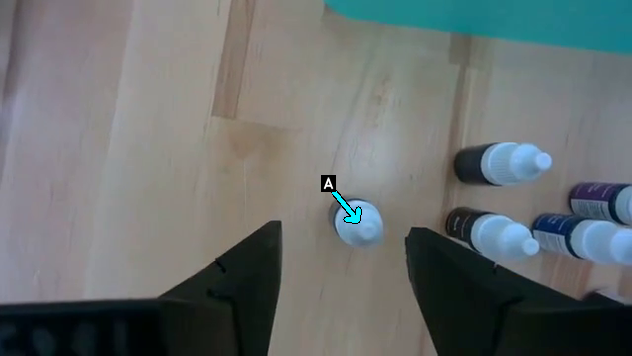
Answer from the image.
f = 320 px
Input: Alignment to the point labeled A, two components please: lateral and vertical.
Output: Right: 0.4 centimeters / up: 0.3 centimeters.
